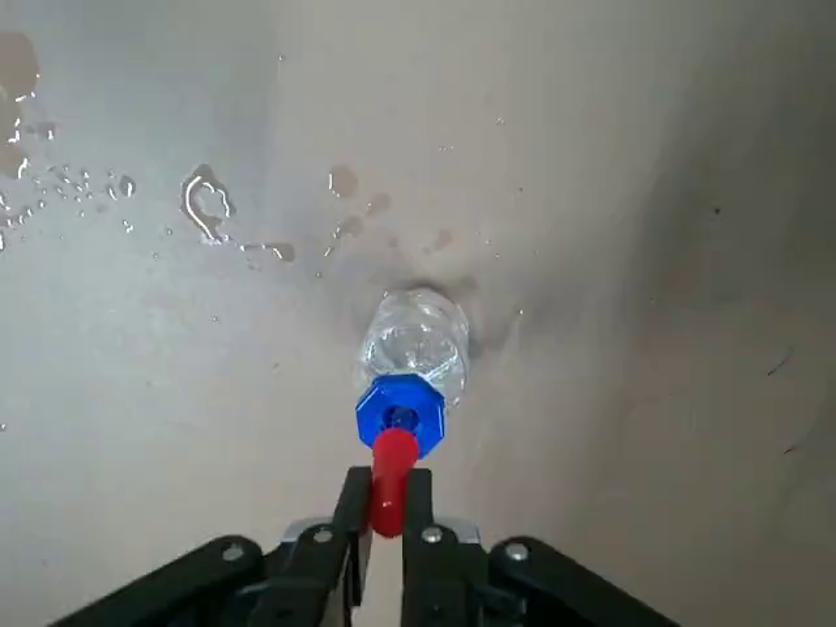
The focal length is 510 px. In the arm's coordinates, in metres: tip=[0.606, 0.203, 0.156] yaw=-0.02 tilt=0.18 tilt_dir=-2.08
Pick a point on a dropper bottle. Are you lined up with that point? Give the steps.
Dropper bottle: at (414, 342)
Spot straight below the gripper: (405, 434)
Gap right in the picture ≈ -0.001 m
Gap up in the picture ≈ 0.017 m
Picture right, in the arm's axes = (cos(yaw), sin(yaw)) = (cos(-0.02), sin(-0.02)) = (1.000, -0.020)
Picture up, in the arm's axes = (-sin(yaw), cos(yaw)) = (0.020, 1.000)
Move = gap right × picture right + gap up × picture up = -0.001 × (1.000, -0.020) + 0.017 × (0.020, 1.000) = (-0.001, 0.017) m
New position = tip + move = (0.606, 0.203) + (-0.001, 0.017) = (0.605, 0.220) m
Length of the move = √((-0.001)² + 0.017²) = 0.017 m
Lined up (within 0.02 m)? 0.017 < 0.02, so yes
